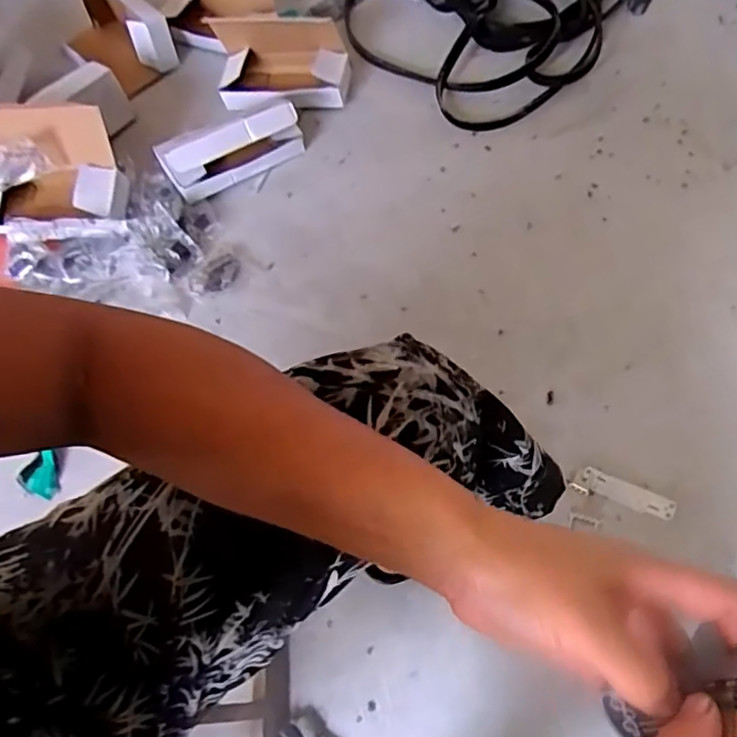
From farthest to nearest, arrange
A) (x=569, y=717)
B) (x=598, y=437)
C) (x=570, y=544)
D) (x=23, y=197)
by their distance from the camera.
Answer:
(x=23, y=197) > (x=598, y=437) > (x=569, y=717) > (x=570, y=544)

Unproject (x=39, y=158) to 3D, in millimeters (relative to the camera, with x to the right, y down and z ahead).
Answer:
(-479, -309, 1083)

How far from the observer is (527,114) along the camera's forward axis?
1.132 metres

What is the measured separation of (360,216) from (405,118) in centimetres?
21.8

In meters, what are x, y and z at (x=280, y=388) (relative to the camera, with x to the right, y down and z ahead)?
(-0.038, 0.012, 0.308)

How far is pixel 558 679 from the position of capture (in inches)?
27.49

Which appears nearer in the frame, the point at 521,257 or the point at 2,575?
the point at 2,575

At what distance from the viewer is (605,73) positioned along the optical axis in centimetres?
112.9

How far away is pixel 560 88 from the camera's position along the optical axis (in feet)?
3.726

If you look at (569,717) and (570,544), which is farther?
(569,717)

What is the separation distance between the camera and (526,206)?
102.6 centimetres

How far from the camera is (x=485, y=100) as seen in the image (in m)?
1.160

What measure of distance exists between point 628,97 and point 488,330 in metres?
0.545

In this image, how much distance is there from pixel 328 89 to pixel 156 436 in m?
1.010

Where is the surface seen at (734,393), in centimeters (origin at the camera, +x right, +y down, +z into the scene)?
(52.9, 3.6, 81.4)

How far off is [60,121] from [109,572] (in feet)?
2.937

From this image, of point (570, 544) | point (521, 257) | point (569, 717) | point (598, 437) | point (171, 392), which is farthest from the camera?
point (521, 257)

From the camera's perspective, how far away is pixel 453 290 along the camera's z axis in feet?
3.195

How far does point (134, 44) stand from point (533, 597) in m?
1.397

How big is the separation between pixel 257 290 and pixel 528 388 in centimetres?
45.0

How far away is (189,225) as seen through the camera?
3.617ft

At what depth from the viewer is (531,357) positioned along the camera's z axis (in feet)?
2.942

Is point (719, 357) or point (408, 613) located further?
point (719, 357)
